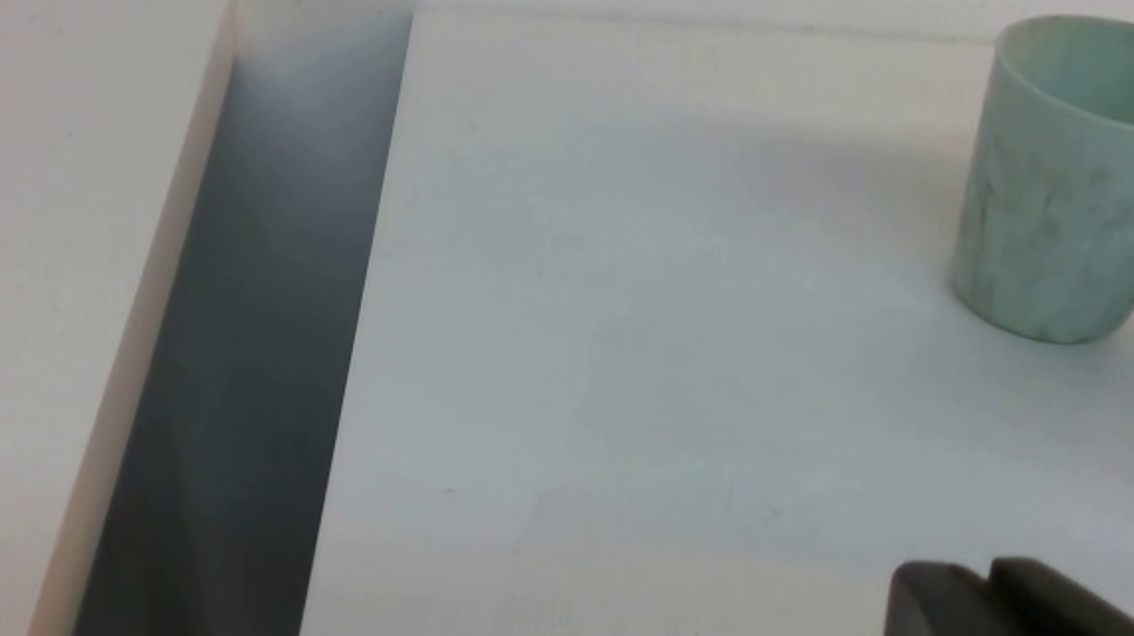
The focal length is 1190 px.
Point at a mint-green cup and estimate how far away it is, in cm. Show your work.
Position in the image: (1055, 246)
Endpoints: (1052, 16), (1052, 341)
Apparent size = 341 - 16 = 325 px
Real size: about 10.8 cm
Distance = focal length * real size / apparent size = 1190 * 10.8 / 325 = 39.5 cm
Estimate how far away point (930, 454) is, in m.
0.36
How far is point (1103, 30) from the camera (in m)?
0.40
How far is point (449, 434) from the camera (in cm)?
35.4
